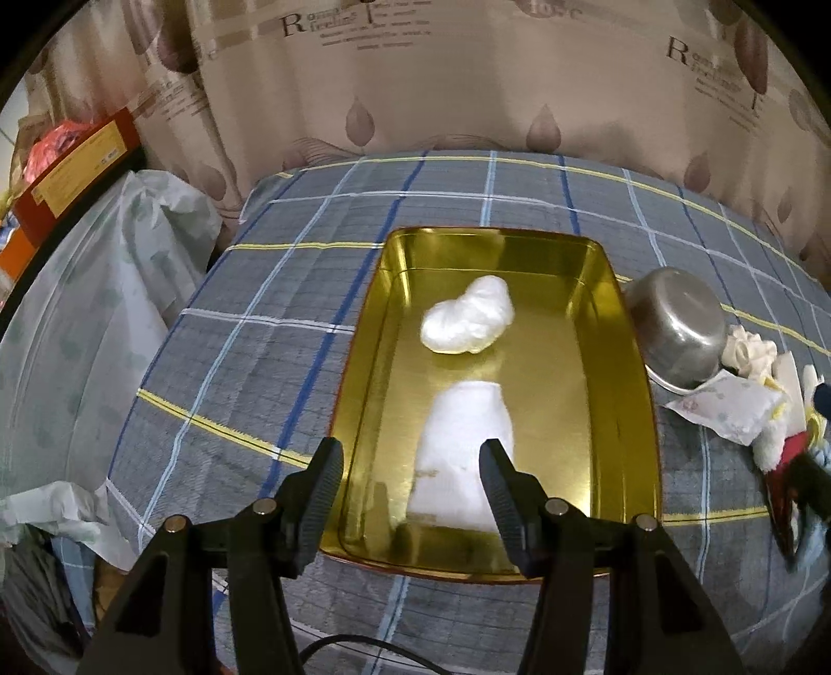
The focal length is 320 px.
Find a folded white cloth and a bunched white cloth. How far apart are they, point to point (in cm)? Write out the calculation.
Folded white cloth: at (463, 452), depth ~ 15.7 cm
Bunched white cloth: at (468, 322), depth ~ 20.0 cm
Gap across the image ~ 7.2 cm
Depth gap = 20.0 - 15.7 = 4.3 cm
Total distance = sqrt(gap across the image**2 + depth gap**2) = sqrt(7.2**2 + 4.3**2) = 8.4 cm
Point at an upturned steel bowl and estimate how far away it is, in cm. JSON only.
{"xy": [675, 327], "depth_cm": 17.7}
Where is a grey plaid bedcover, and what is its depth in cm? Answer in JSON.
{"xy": [250, 374], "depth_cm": 24.4}
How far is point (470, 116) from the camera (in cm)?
36.0
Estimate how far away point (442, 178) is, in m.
0.373
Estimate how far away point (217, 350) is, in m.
0.264
